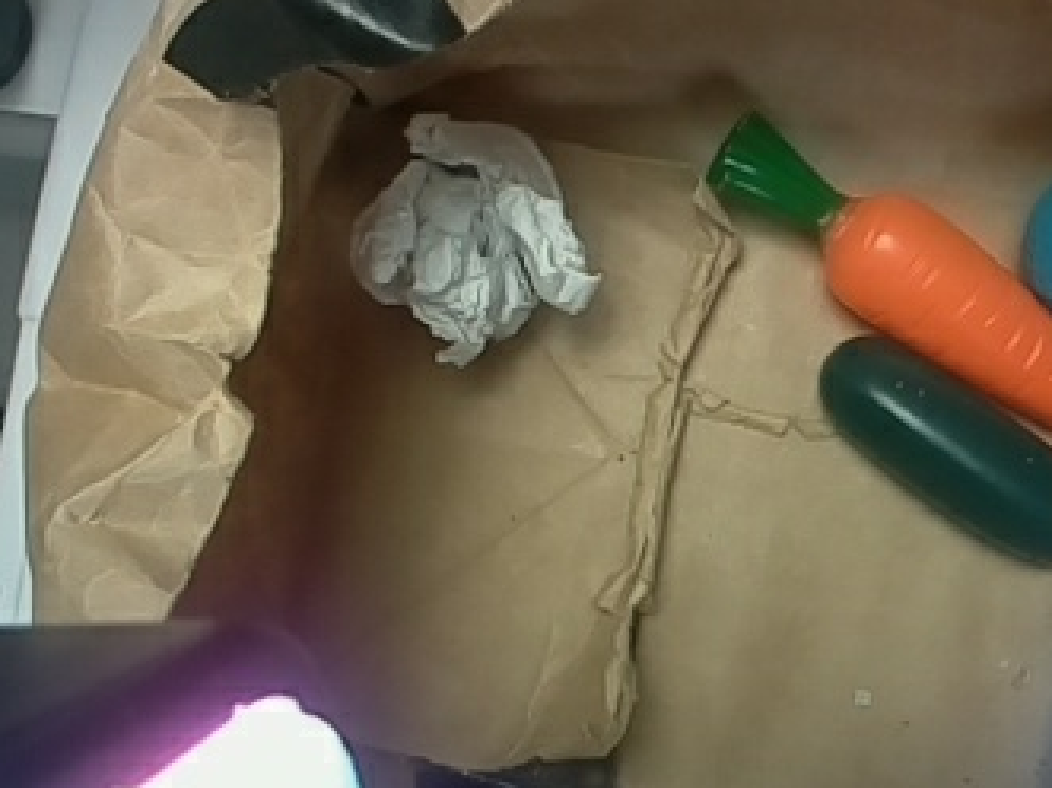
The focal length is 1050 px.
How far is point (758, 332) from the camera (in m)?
0.25
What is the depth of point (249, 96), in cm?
14.4
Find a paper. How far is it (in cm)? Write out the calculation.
Position in the image: (465, 243)
Edge pixels: (410, 126), (505, 334)
Span in pixels = √((505 - 410)² + (334 - 126)²) = 229 px
Real span ≈ 4.8 cm
Distance from the camera = focal length × real span / span in pixels = 1050 × 4.8 / 229 = 22.0 cm
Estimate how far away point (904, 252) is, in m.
0.23
